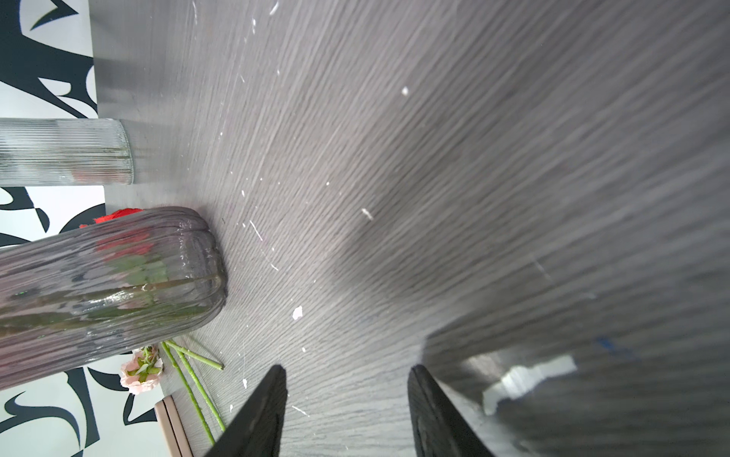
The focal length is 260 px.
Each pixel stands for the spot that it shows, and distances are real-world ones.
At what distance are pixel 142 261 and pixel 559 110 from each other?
235 mm

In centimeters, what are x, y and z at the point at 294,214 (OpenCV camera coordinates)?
(-3.1, -0.8, 13.3)

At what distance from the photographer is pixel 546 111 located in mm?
60

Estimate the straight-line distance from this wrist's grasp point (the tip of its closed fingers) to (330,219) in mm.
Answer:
60

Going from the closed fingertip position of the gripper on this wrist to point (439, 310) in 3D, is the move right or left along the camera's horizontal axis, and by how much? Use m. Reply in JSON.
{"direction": "right", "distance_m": 0.031}

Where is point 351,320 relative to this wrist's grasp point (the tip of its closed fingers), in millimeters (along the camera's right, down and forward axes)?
(0, -11, 25)

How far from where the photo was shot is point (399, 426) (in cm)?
11.2

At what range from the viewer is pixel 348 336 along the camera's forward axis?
0.12 m

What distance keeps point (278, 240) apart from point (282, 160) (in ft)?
0.14

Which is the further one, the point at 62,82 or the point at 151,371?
the point at 151,371

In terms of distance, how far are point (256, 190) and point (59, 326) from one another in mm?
138

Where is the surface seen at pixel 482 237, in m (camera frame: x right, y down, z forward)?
(0.037, 0.002, 0.074)

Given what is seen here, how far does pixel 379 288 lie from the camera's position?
104mm

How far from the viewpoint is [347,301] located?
0.390ft

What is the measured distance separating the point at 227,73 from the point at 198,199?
113mm

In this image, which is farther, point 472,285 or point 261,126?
point 261,126

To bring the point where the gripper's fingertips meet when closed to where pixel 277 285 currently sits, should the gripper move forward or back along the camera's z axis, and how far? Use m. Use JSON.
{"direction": "forward", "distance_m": 0.065}

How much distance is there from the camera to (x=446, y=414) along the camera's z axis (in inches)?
2.65

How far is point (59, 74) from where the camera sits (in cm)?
41.5

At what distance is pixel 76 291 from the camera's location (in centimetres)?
15.6

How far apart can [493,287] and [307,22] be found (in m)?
0.11

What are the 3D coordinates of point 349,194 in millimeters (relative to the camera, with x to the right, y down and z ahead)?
(-2, -14, 105)

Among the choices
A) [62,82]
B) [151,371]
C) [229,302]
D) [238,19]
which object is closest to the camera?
[238,19]

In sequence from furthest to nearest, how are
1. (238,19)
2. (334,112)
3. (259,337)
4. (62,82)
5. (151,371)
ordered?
(151,371) > (62,82) > (259,337) > (238,19) > (334,112)

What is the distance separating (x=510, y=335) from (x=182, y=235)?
21.7 cm

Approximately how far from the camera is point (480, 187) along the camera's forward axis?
0.07 m

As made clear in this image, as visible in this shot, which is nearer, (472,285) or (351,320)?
(472,285)
